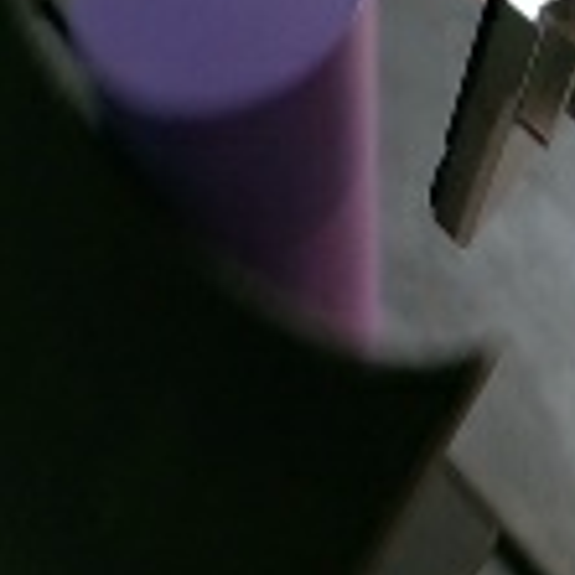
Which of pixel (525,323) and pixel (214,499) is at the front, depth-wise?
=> Pixel (214,499) is nearer.
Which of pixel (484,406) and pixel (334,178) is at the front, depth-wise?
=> Pixel (334,178) is nearer.
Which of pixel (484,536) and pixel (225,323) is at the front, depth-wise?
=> Pixel (225,323) is nearer.
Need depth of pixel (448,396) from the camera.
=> About 9.9 cm from the camera.
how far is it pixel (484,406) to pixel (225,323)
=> Approximately 24.5 cm.
